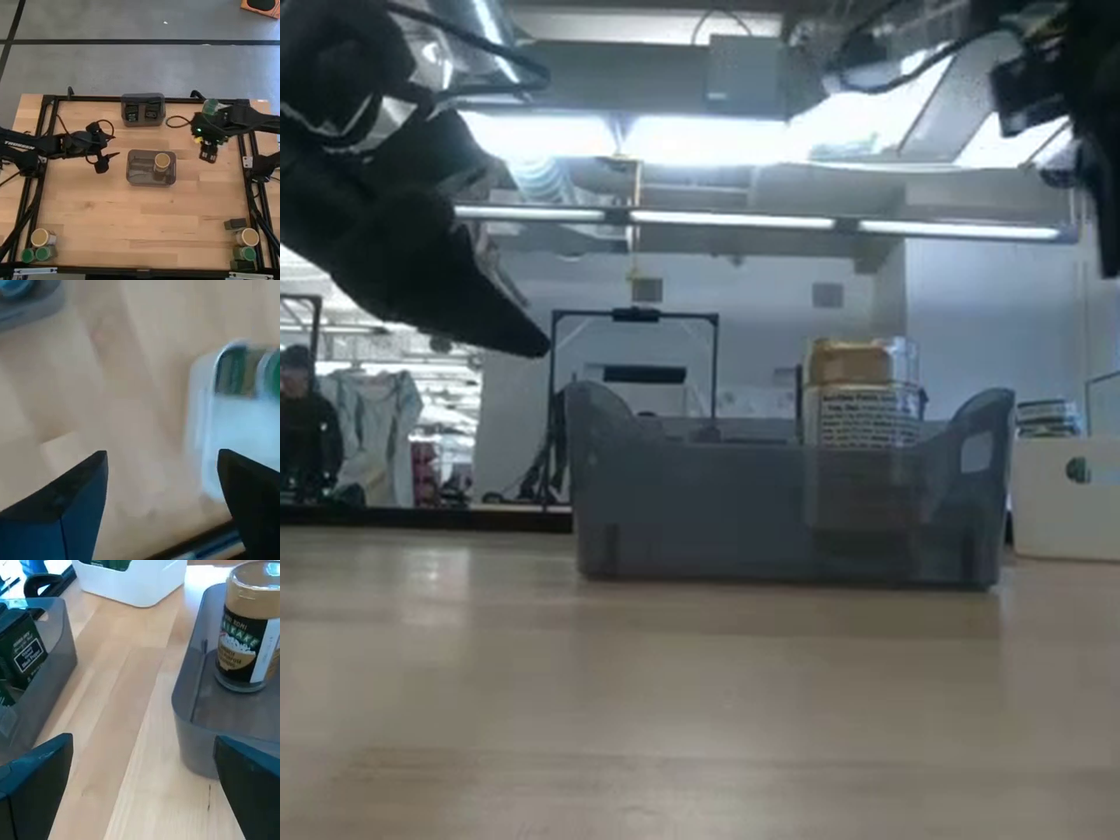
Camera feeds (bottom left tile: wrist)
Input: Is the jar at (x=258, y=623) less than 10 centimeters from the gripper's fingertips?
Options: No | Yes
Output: No
